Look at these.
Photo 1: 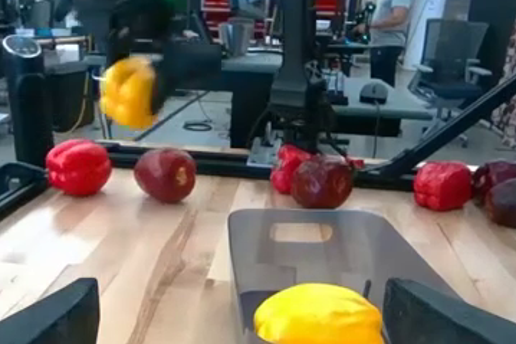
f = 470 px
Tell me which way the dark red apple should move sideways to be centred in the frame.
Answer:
right
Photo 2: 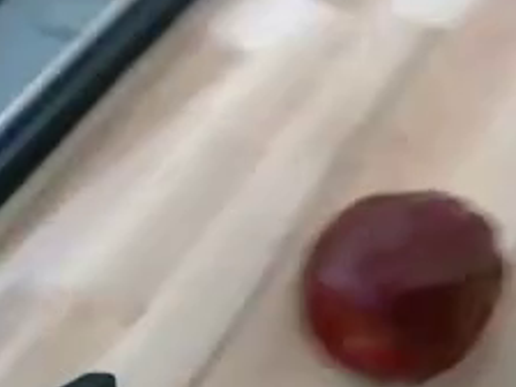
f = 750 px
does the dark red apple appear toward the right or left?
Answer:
right
